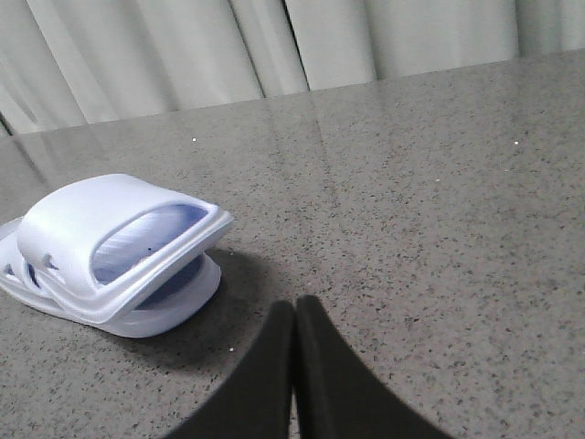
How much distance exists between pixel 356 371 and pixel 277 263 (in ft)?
0.814

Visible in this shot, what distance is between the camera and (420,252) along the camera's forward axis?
0.293m

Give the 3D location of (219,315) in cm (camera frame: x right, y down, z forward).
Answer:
(-5.1, 7.0, 29.7)

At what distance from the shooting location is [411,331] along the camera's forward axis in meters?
0.243

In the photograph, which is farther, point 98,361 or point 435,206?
point 435,206

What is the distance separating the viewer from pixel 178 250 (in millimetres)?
227

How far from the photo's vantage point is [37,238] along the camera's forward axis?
0.265 metres

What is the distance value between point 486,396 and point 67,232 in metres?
0.228

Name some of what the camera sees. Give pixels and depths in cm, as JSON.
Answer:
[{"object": "stacked slippers", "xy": [82, 224], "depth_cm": 25.1}]

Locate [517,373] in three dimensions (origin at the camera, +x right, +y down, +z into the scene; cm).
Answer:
(10.2, 7.5, 20.7)

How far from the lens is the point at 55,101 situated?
0.824 meters

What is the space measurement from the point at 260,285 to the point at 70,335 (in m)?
0.142

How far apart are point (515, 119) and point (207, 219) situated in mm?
304

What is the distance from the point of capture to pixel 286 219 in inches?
14.68

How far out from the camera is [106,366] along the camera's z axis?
0.941 feet

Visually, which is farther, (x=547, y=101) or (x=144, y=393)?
(x=547, y=101)

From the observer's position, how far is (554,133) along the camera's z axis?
367 millimetres
